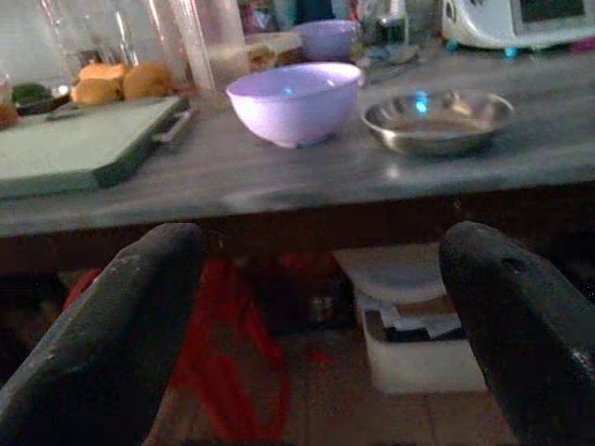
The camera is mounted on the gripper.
- Distance from point (518,40) to point (327,269) in centimeters? Just the number.
= 58.6
- Can you tell how far point (518,40) is from the camera in centimeters? Just the number.
= 58.3
- How far does the camera sit from point (327,269) in centimeters? Just the number.
= 91.3
- From point (520,285), how far is point (71,165) in centimeters? Just the number.
= 41.2
- distance camera point (520,285)
(in centimeters) Just the number.
= 6.9
- Please compute the straight-line distance between point (236,146) and point (150,212). (in centimeters) Just the number.
= 12.5
